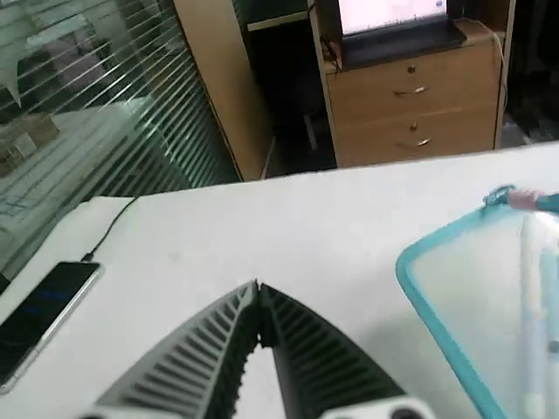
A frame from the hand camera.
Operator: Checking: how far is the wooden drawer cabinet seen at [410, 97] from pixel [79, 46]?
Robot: 1.06 metres
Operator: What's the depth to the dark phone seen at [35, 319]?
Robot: 0.49 metres
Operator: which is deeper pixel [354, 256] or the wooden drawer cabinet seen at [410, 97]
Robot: the wooden drawer cabinet seen at [410, 97]
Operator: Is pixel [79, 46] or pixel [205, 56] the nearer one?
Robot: pixel [79, 46]
